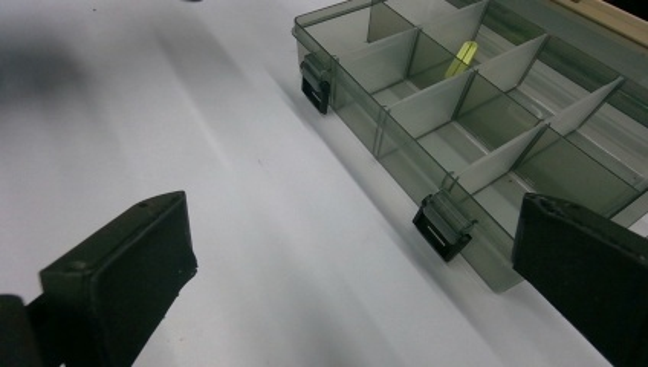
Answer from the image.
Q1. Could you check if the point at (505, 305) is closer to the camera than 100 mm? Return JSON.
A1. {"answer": false}

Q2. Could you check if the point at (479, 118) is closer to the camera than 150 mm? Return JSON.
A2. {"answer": false}

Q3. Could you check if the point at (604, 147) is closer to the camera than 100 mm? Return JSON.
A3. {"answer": false}

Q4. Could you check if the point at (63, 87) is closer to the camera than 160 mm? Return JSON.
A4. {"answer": false}

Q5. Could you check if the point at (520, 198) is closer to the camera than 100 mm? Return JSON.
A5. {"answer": false}

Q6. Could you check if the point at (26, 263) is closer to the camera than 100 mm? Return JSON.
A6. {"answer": false}

